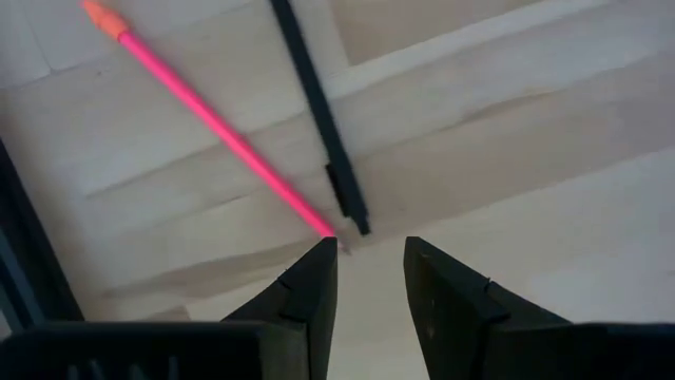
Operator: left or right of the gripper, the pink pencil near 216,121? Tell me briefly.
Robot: That's left.
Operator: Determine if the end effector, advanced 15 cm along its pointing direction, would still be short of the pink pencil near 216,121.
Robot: no
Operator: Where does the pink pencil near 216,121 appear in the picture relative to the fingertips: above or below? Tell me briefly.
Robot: In the picture, the pink pencil near 216,121 is above the fingertips.
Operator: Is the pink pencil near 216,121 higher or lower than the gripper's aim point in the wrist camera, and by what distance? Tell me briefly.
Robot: Nudge it 3.0 cm up.
